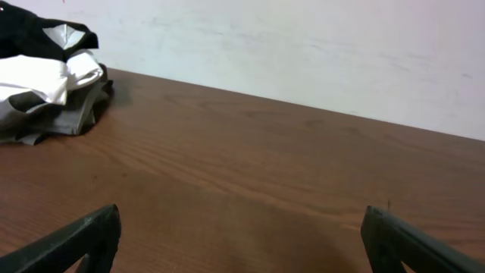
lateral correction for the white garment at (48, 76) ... 0.302 metres left
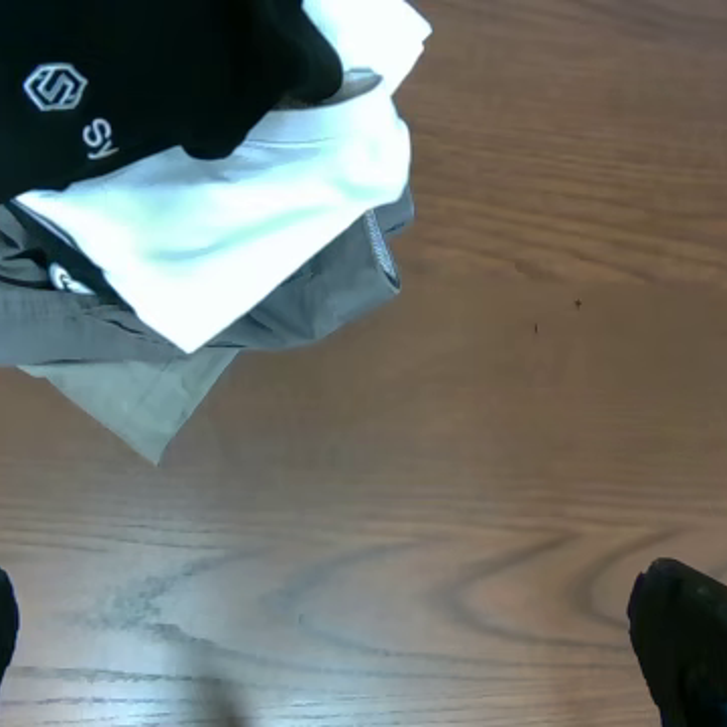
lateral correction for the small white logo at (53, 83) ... 0.104 metres left
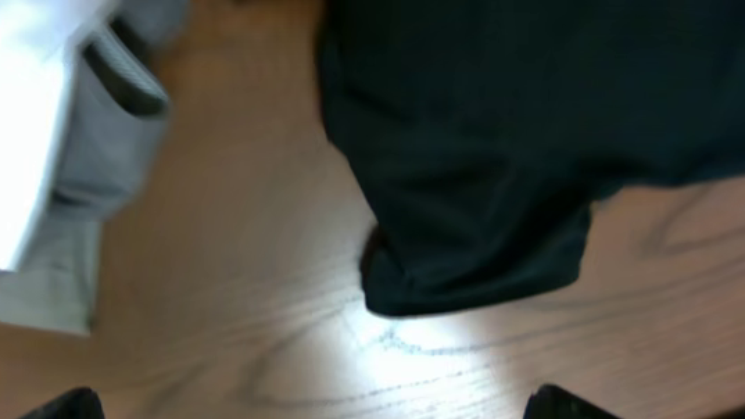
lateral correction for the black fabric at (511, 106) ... 0.122 metres right
